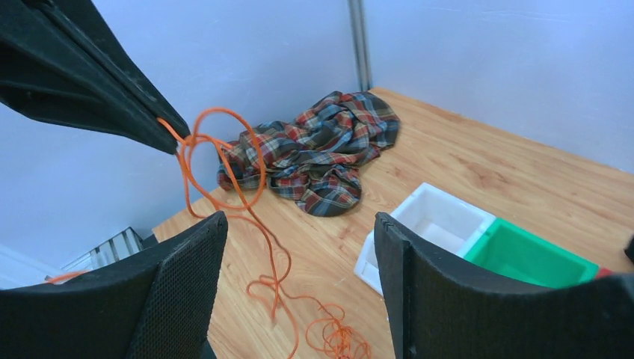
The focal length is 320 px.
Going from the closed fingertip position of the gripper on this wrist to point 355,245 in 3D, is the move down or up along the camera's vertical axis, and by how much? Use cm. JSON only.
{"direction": "down", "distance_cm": 10.0}

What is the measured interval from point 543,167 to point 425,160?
8.36 inches

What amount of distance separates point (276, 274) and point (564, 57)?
60.8 centimetres

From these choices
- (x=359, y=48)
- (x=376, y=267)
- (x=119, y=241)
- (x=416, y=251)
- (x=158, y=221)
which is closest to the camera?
(x=416, y=251)

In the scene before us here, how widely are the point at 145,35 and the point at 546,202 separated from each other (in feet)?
2.499

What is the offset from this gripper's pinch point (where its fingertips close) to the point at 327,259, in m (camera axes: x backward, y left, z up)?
(-0.405, -0.028, -0.122)

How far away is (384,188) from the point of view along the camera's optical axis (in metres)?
0.645

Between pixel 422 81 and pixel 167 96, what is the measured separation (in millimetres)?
592

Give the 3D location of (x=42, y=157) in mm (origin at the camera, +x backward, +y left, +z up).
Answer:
(-562, 480, 36)

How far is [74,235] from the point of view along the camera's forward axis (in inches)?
25.74

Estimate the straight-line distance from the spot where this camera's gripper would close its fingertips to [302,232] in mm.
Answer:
468

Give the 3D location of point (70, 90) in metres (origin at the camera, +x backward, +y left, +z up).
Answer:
(-0.141, 0.108, 0.039)

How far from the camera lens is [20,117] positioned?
52.1 centimetres

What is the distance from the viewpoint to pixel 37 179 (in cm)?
57.1

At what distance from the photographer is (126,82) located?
13.9cm

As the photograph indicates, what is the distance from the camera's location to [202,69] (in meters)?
0.663

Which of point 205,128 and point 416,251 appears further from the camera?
point 205,128

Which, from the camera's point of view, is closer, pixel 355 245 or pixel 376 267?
pixel 376 267

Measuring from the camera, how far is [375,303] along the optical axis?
1.579ft

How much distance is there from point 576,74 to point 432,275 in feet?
2.111

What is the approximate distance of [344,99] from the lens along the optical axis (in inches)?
30.36

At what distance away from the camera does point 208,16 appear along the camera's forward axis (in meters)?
0.623

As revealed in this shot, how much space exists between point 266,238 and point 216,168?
0.880ft

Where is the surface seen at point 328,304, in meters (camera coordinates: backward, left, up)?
(-0.497, -0.022, -0.196)

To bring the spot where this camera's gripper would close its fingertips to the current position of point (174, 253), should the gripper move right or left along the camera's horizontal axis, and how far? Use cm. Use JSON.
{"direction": "left", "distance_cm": 3.4}

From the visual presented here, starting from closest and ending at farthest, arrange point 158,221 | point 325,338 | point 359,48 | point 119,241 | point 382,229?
point 382,229, point 325,338, point 119,241, point 158,221, point 359,48

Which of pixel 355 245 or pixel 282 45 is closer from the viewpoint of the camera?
pixel 355 245
